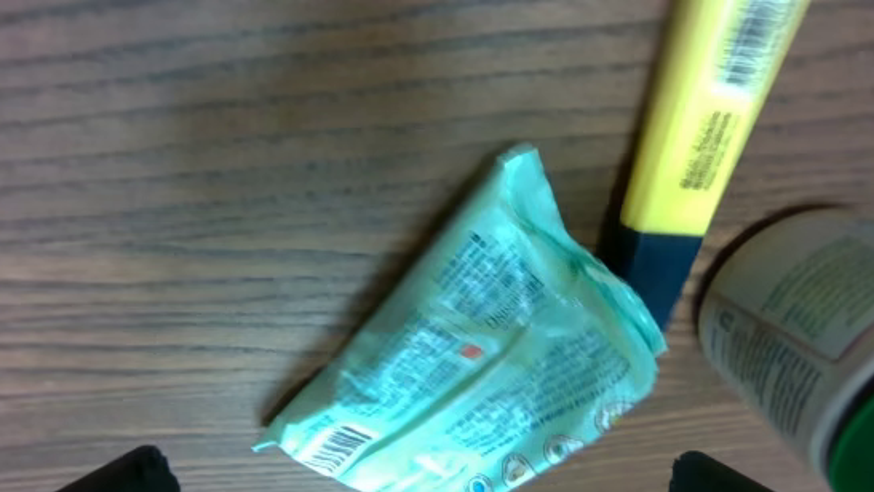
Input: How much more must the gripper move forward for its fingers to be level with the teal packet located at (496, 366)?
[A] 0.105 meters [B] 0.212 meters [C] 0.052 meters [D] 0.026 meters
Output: [C]
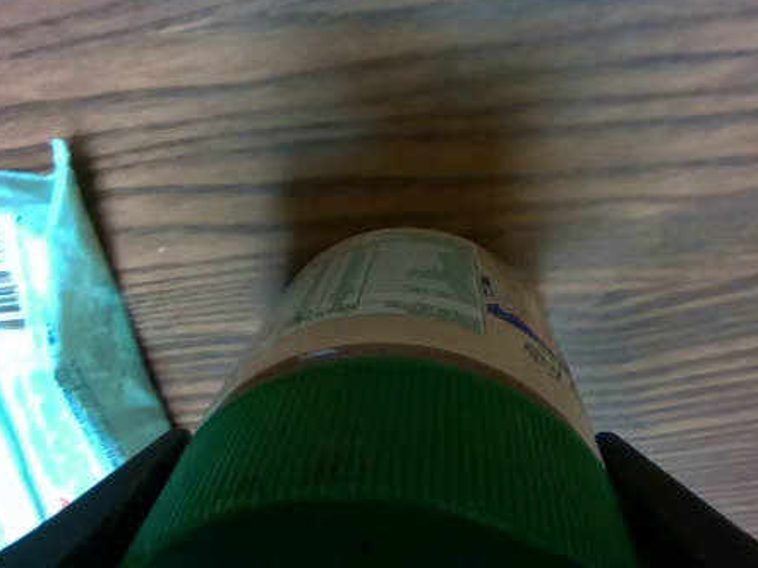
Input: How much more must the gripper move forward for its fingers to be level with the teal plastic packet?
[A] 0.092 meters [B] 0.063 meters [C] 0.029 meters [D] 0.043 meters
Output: [C]
